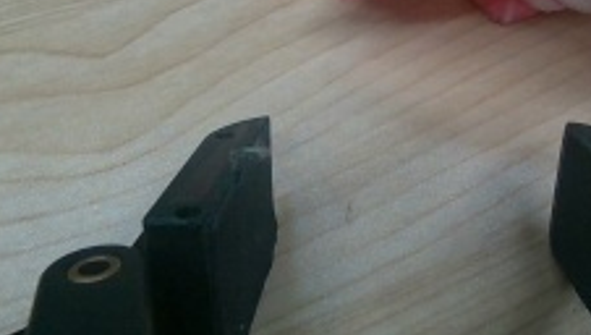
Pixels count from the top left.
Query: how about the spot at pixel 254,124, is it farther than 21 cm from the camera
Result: no
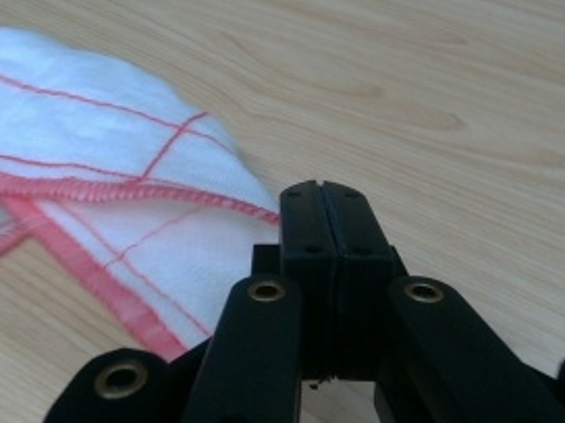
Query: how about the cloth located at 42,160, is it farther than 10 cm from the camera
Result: yes
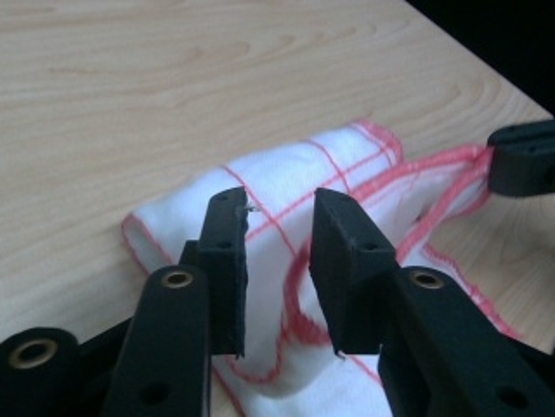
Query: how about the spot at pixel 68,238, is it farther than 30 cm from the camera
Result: no
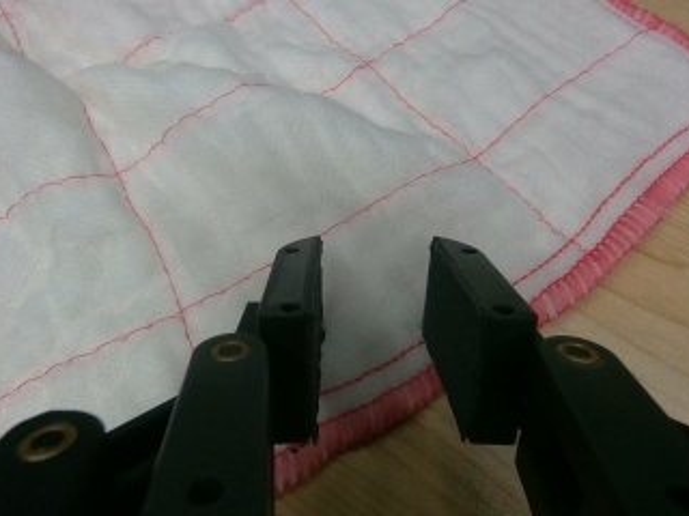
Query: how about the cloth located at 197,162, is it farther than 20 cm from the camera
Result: no
